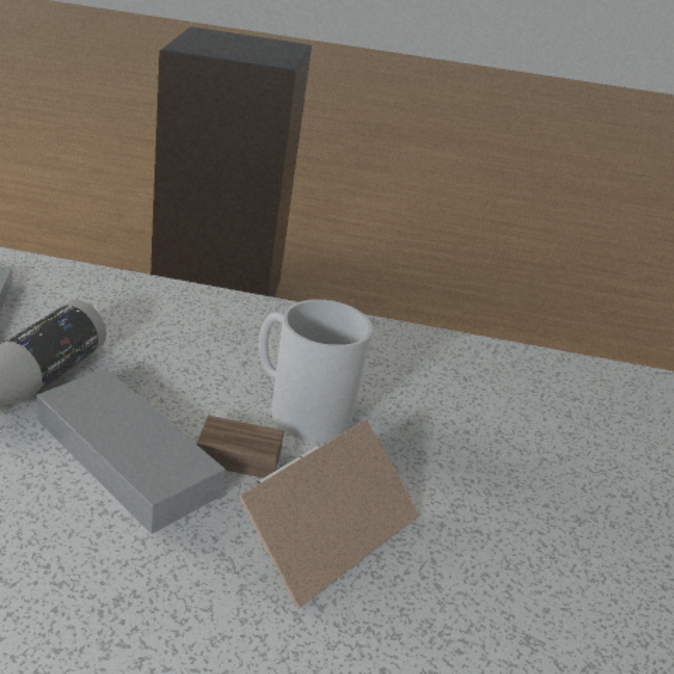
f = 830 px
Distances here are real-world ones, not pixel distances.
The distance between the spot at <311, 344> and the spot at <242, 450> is 4.6 inches.
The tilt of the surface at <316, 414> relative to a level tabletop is 89°.
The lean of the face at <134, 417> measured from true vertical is 90°.
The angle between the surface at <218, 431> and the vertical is 90°.
